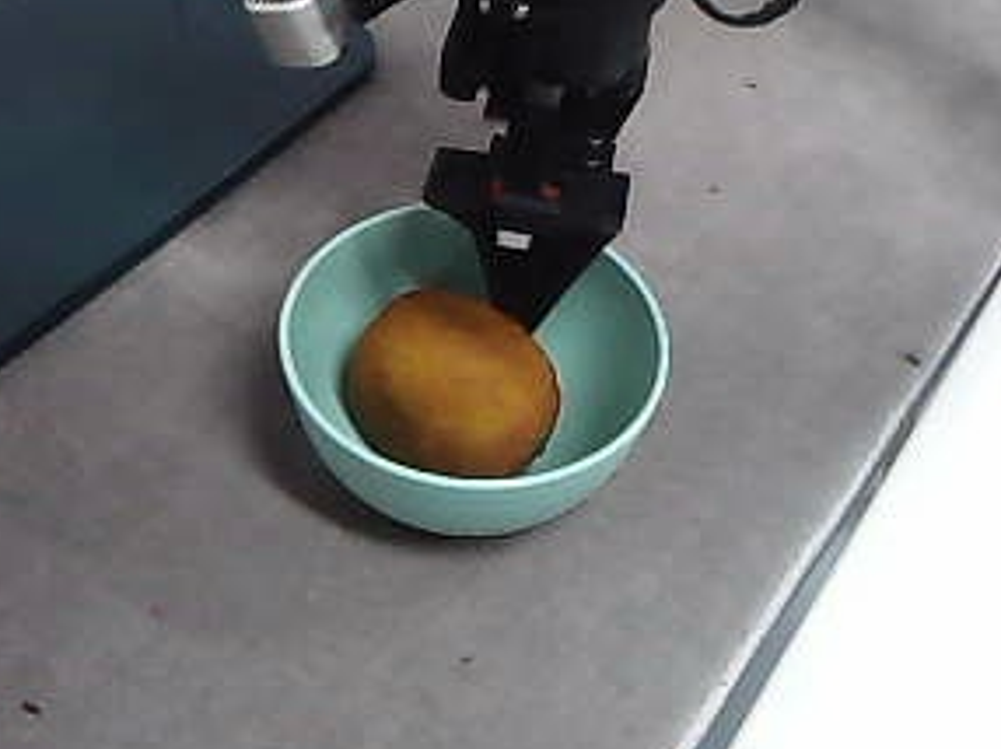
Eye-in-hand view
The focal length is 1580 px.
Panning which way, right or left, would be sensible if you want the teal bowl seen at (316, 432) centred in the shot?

left

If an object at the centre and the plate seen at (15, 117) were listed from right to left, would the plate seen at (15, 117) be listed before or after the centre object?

after

